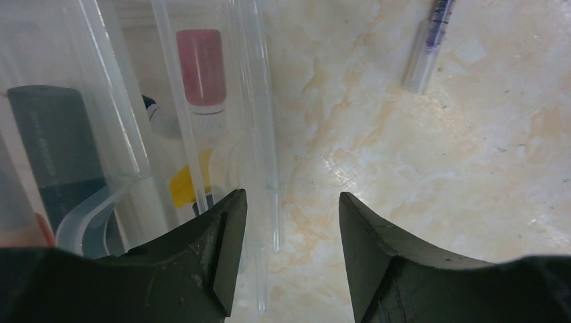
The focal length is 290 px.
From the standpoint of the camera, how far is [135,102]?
10.4 cm

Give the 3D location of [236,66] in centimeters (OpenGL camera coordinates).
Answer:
(-4.3, 7.4, -22.8)

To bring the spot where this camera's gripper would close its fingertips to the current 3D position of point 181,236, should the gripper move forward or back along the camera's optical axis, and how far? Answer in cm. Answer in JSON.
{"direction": "back", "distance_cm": 6.2}

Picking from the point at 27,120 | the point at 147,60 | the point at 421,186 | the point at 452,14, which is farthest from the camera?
the point at 147,60

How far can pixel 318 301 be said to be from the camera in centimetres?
31.7

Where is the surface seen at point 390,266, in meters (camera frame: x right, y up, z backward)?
(0.024, -0.025, -0.070)

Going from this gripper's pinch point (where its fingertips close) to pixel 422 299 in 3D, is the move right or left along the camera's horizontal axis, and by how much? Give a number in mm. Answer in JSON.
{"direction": "right", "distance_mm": 26}

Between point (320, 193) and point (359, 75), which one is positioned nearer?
point (359, 75)

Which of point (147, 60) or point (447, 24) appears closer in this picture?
point (447, 24)

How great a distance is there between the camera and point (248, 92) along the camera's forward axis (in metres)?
0.23

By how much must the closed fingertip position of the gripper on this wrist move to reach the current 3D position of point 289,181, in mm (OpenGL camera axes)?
(0, 2, -112)

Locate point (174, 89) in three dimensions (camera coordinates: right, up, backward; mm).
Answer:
(-99, 62, -248)

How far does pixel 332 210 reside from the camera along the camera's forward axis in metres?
0.26

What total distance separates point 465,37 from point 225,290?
0.20 metres

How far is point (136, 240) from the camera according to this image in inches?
4.83

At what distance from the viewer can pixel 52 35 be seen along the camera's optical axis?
90 millimetres

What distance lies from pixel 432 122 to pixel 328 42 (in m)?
0.09

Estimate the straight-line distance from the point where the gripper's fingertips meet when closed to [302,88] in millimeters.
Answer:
106

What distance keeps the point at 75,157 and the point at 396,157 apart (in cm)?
20.0

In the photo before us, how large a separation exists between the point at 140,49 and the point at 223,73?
0.265 ft

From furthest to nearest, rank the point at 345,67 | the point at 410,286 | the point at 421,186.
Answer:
the point at 421,186 → the point at 345,67 → the point at 410,286

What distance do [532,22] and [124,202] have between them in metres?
0.23

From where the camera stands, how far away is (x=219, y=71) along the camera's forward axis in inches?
9.12

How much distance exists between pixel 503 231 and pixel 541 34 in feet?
0.47

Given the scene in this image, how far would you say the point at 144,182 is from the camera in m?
0.11

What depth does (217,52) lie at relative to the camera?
226mm
